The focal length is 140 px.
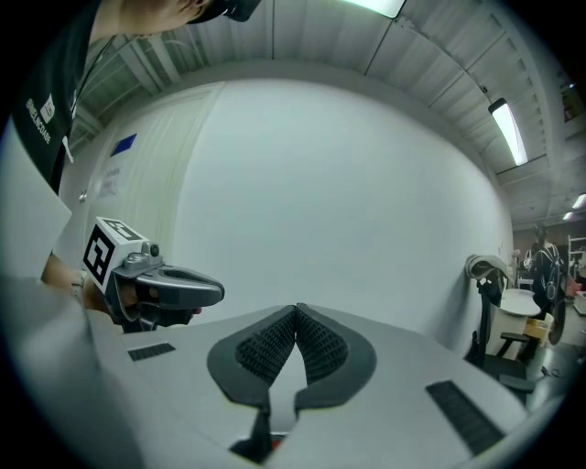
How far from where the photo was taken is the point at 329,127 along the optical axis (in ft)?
1.711

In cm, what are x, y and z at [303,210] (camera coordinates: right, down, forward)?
(2.9, -9.7, 49.0)

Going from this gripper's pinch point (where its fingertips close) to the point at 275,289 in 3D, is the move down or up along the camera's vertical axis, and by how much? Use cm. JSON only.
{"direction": "down", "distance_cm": 13.0}

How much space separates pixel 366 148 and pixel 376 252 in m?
0.471

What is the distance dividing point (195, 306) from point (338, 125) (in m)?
0.787

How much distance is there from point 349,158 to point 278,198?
35.1 cm

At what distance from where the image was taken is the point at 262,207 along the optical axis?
18.60 inches

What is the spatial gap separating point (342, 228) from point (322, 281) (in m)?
0.211

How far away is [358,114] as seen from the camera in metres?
0.545

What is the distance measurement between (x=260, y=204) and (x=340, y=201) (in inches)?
11.72

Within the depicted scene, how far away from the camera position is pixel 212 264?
440mm

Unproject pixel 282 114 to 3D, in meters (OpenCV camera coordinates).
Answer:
(-0.059, -0.558, 0.507)

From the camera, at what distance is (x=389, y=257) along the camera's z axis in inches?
20.08

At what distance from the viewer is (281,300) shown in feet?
1.505

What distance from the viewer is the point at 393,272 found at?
0.508m

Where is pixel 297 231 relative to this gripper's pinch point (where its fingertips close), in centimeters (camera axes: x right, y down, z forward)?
(1.3, -7.4, 37.7)

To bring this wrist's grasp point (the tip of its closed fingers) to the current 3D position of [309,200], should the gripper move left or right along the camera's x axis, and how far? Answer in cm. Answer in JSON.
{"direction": "right", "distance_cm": 6.0}

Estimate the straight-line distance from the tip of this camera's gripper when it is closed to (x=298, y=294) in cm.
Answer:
39.3

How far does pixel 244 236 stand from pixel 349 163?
0.513m

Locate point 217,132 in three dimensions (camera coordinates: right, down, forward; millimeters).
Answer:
(-344, -463, 474)

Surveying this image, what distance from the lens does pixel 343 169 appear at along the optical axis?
20.30 inches

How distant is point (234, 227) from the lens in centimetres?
45.8
